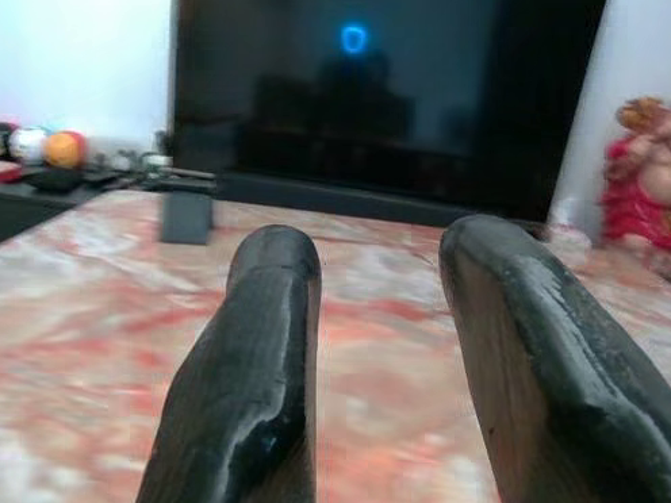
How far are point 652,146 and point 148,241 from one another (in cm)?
130.6

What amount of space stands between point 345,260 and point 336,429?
14.23 inches

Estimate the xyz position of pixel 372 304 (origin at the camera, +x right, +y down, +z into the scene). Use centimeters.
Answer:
(3.8, 5.8, 58.6)

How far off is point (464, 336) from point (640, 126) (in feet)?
5.269

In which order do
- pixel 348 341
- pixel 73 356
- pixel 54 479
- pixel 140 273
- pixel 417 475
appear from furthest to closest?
pixel 140 273 → pixel 348 341 → pixel 73 356 → pixel 417 475 → pixel 54 479

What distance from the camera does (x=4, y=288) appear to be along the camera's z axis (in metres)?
0.515

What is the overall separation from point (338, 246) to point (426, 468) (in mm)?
446

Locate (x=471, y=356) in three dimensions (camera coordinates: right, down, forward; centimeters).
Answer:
(2.3, 1.8, 9.2)

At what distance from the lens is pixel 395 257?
752mm

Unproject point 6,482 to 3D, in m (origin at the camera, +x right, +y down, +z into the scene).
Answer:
(-0.182, 0.128, 0.292)

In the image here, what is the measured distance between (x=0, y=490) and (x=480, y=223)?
12.31 inches

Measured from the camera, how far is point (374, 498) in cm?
31.8

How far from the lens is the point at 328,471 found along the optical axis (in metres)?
0.334

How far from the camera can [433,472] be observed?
0.346 metres

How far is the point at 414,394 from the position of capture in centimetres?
42.8

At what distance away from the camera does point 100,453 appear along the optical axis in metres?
0.322

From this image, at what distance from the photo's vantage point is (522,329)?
66 mm

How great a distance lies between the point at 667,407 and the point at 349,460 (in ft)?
0.999

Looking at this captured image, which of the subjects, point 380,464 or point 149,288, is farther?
point 149,288

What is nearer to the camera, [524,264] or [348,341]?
[524,264]

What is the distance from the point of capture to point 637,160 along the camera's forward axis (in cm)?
138.6

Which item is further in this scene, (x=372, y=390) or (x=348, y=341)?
(x=348, y=341)

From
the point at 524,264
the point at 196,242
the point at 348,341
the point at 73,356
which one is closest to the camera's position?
the point at 524,264
